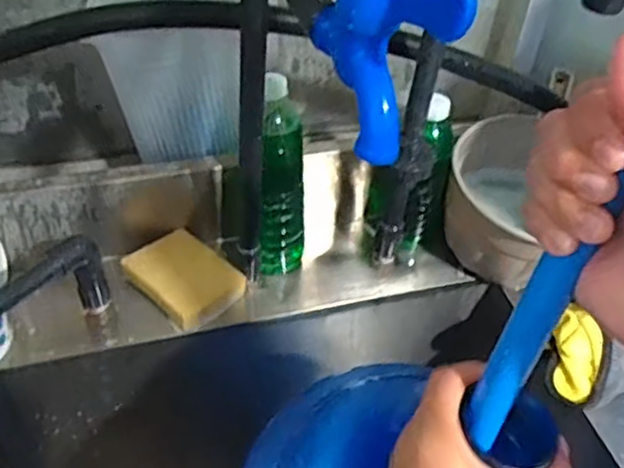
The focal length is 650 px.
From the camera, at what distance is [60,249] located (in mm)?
564

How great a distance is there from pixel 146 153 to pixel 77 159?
0.408ft

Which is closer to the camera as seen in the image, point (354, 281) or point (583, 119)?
point (583, 119)

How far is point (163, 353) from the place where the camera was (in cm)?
63.8

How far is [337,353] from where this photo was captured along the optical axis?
72.6 cm

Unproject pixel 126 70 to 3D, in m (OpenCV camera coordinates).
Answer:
(-0.162, -0.142, 0.569)

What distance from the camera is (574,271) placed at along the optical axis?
288 mm

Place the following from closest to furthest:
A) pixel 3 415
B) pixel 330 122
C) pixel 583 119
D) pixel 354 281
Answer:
pixel 583 119 → pixel 3 415 → pixel 354 281 → pixel 330 122

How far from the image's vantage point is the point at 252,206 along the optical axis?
59.1cm

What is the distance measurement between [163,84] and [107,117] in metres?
0.168

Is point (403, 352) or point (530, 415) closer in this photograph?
point (530, 415)

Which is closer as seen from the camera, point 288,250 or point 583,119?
point 583,119

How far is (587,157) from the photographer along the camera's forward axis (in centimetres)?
25.9

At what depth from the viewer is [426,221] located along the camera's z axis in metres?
0.717

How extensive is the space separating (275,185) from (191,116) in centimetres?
10.2

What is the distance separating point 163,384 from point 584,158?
20.13 inches

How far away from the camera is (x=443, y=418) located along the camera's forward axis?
1.084 feet

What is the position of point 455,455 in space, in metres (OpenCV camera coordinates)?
(0.071, 0.110, 0.324)

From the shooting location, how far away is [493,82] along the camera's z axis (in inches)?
24.15

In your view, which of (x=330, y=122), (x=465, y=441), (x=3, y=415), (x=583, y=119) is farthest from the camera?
(x=330, y=122)

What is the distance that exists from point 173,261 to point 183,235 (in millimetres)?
36

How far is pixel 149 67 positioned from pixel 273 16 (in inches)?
5.89

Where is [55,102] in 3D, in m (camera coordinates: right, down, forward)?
(-0.274, -0.140, 0.696)
